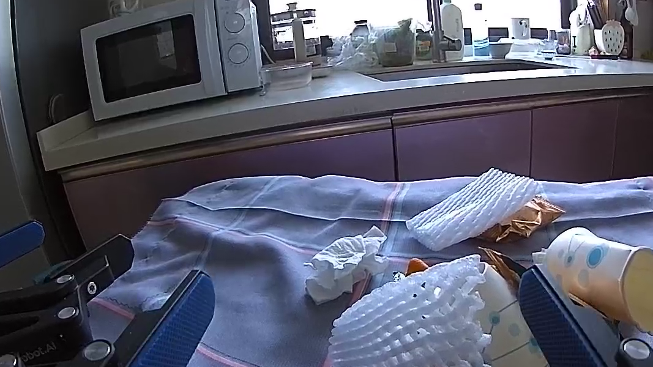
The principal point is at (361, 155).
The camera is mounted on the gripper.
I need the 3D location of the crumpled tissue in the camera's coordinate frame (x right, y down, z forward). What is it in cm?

-1.5, 6.8, 25.8

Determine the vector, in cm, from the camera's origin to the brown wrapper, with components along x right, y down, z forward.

14.2, 5.0, 31.4

